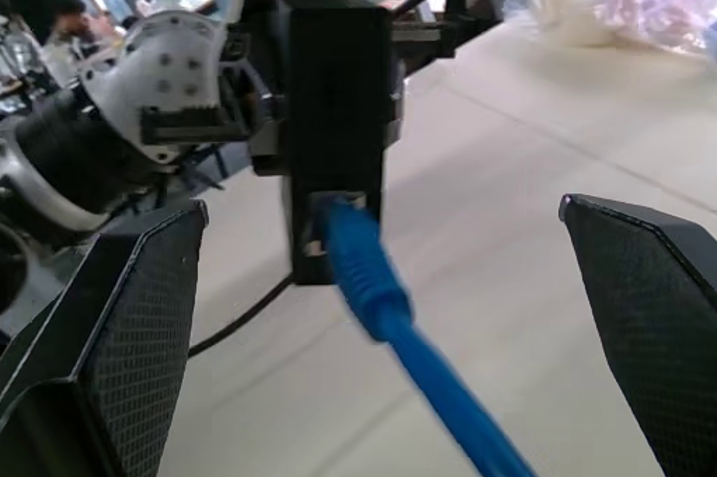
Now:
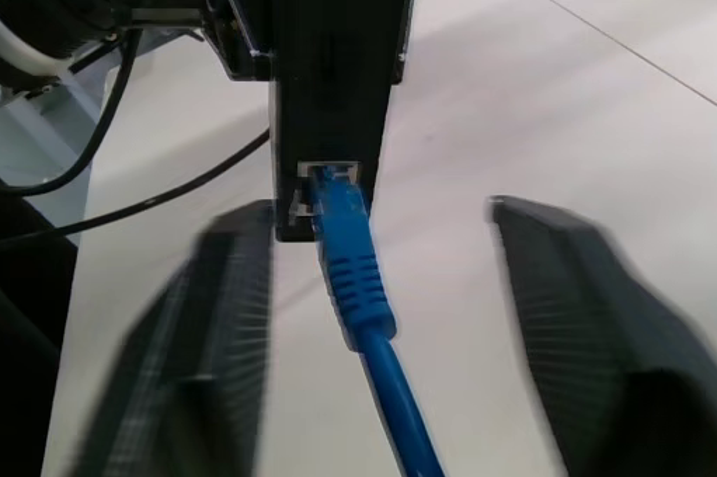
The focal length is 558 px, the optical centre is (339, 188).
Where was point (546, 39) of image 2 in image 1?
[531, 159]
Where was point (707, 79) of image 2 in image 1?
[686, 181]
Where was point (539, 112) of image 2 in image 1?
[533, 224]
